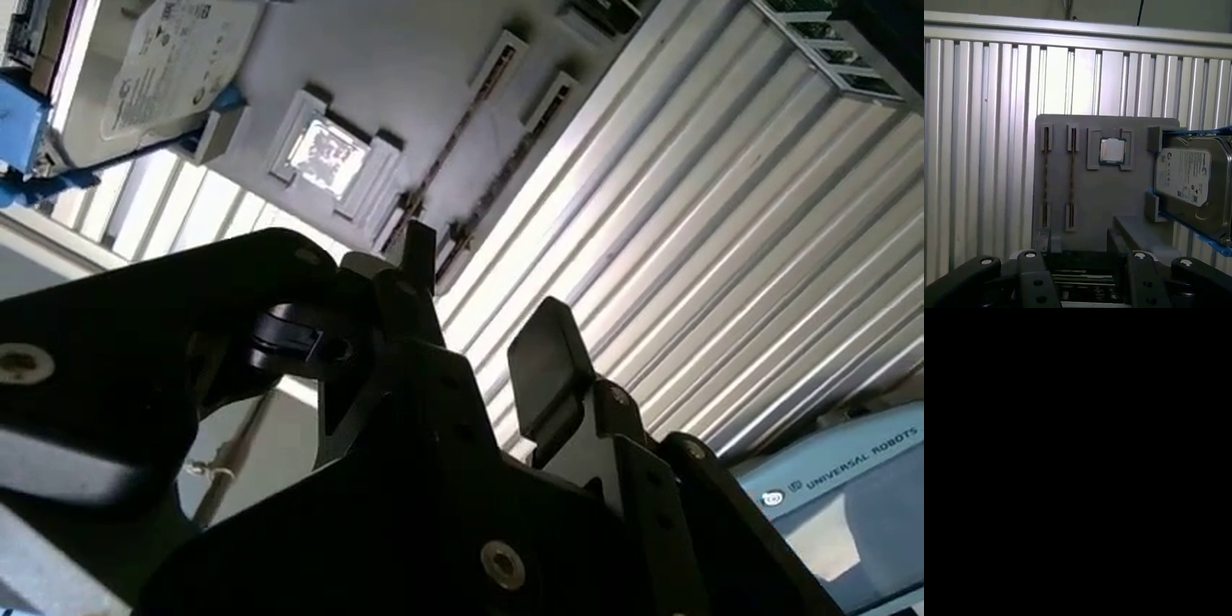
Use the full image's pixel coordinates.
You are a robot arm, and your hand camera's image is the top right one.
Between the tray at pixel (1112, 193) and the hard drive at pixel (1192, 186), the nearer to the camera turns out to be the hard drive.
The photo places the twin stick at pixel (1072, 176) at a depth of 14.0 in.
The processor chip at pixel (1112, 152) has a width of 1.3 in.
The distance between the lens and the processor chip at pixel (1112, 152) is 13.7 in.
